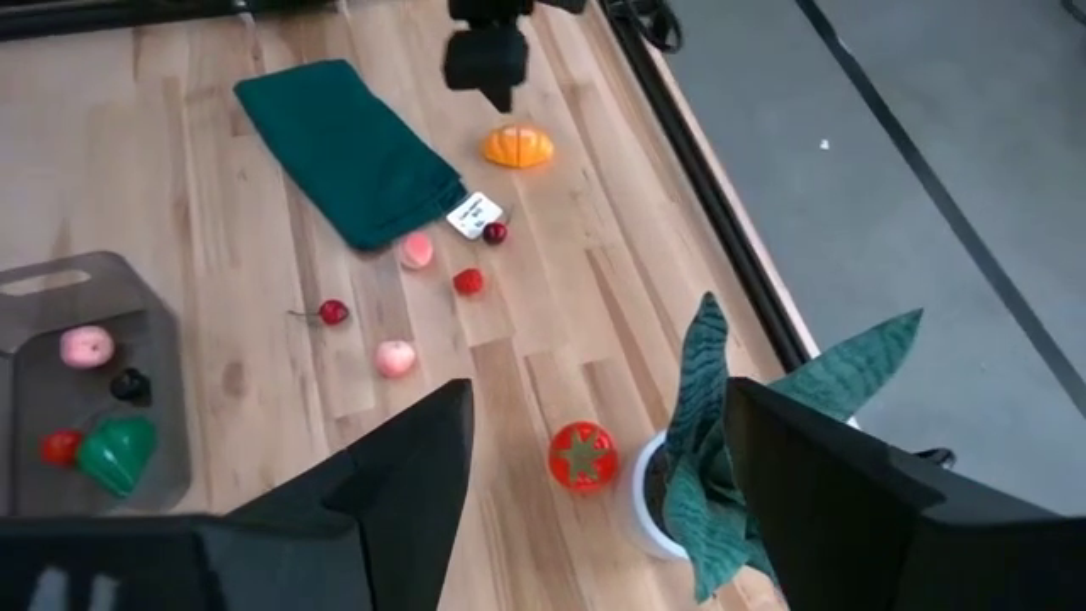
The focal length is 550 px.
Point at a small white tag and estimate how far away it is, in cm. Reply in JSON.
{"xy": [477, 213], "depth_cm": 55.0}
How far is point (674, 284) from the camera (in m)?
0.547
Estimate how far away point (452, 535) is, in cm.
9.0
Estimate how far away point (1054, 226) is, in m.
1.872
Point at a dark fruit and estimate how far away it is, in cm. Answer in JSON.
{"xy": [129, 387], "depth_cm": 43.0}
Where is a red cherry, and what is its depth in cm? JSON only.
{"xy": [61, 442], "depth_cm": 40.7}
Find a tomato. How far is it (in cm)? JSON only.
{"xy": [582, 459], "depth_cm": 42.1}
